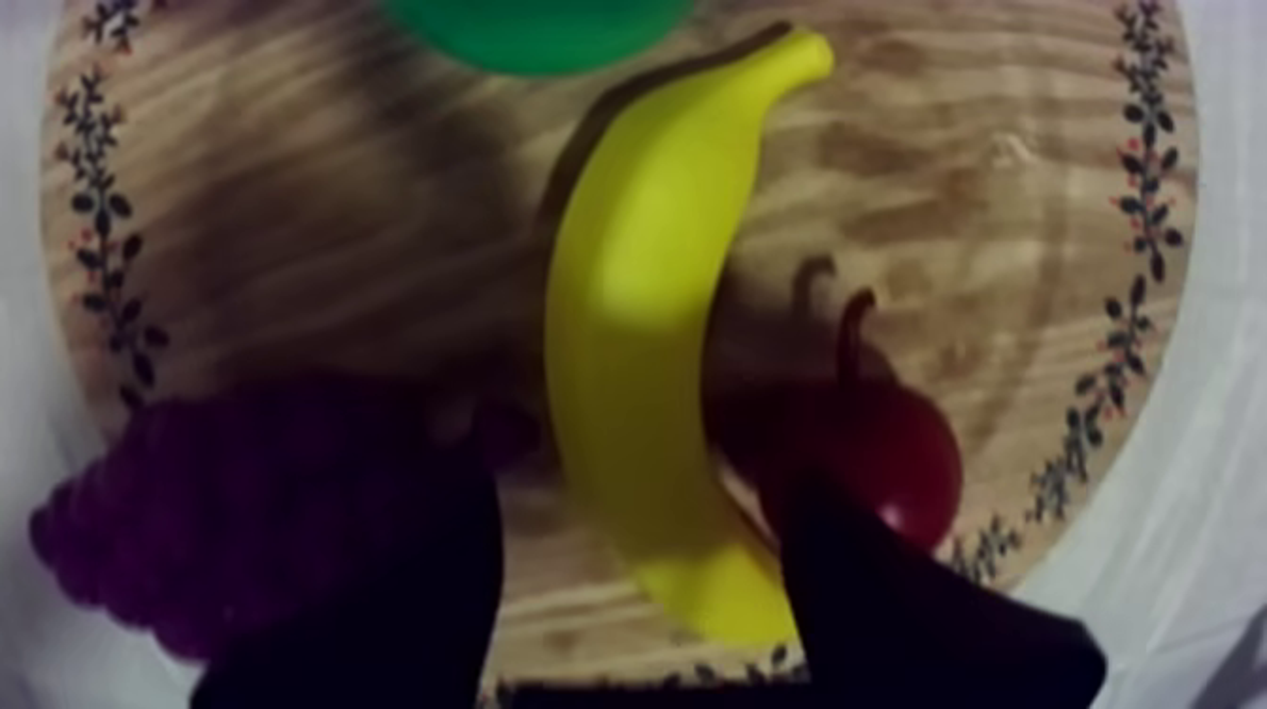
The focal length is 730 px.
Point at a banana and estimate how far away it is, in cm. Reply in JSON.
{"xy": [641, 361], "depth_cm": 14.3}
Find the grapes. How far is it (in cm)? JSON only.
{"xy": [208, 510], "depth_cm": 12.9}
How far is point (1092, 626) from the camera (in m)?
0.24
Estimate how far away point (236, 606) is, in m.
0.13
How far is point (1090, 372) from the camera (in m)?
0.19
